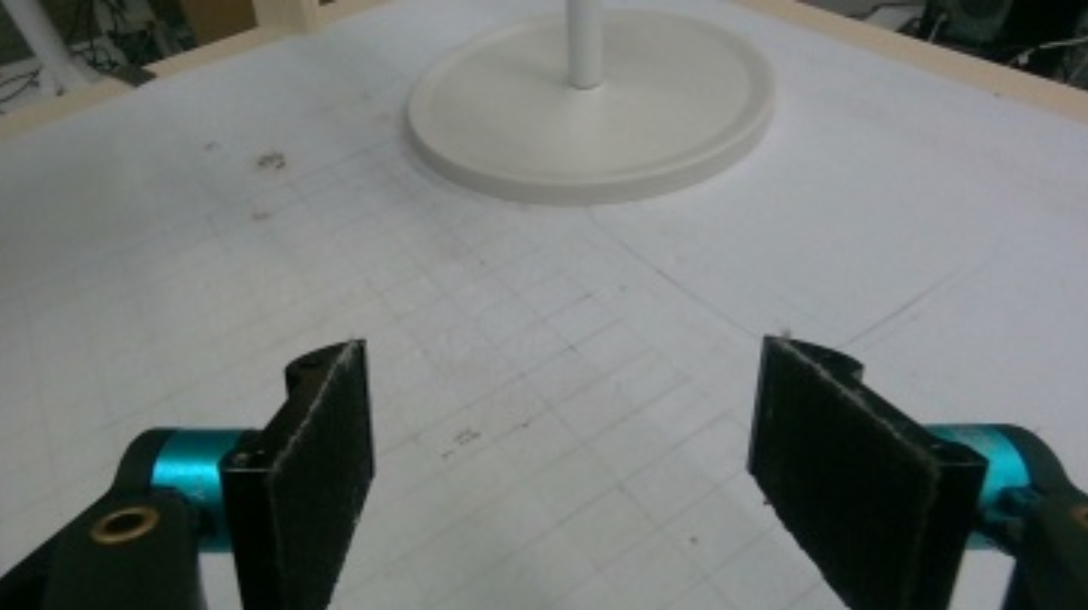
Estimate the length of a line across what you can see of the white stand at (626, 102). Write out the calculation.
Actual size ≈ 20.0 cm
Opposite edges: (410, 102), (770, 102)
Size in the image = 770 − 410 = 360 px
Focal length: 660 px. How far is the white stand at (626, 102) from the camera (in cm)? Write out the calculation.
Distance = focal length × actual size / size in the image = 660 × 20.0 / 360 = 36.7 cm
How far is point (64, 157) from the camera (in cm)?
41.9
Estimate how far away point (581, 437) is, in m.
0.23
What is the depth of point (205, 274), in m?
0.32
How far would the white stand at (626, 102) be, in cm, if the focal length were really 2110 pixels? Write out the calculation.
Distance = focal length × actual size / size in the image = 2110 × 20.0 / 360 = 117.2 cm
